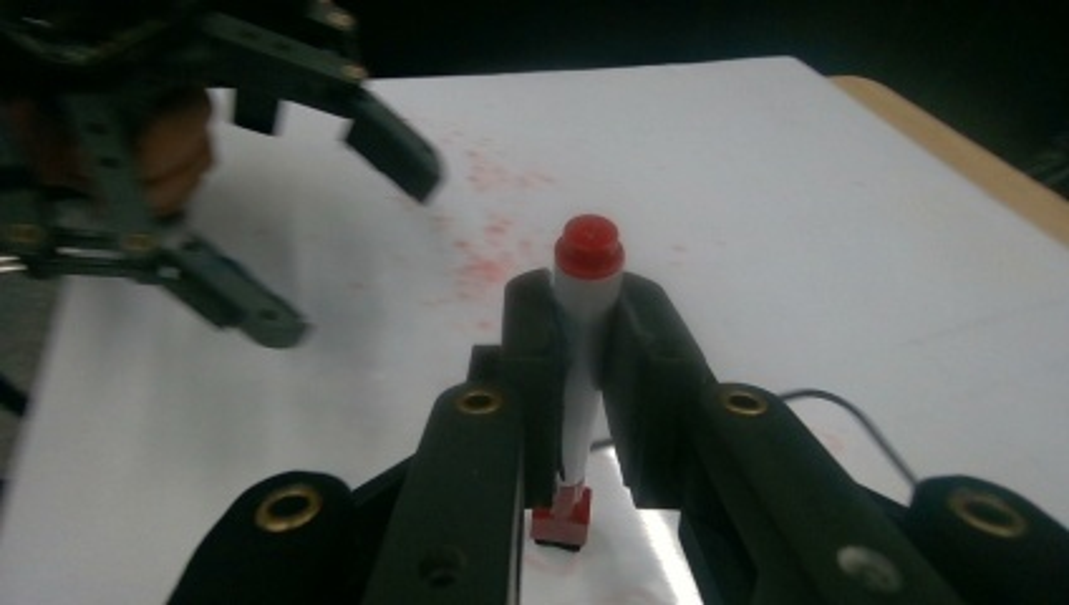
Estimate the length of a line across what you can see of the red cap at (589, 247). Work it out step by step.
Actual size: about 1.1 cm
Edges: (589, 215), (589, 278)
Apparent size = 278 - 215 = 63 px
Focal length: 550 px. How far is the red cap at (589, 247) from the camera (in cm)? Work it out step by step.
Distance from the camera = focal length * actual size / apparent size = 550 * 1.1 / 63 = 9.6 cm
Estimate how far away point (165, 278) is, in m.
0.16
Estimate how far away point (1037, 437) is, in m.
0.22
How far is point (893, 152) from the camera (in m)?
0.37
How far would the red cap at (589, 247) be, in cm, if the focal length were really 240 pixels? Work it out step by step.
Distance from the camera = focal length * actual size / apparent size = 240 * 1.1 / 63 = 4.2 cm
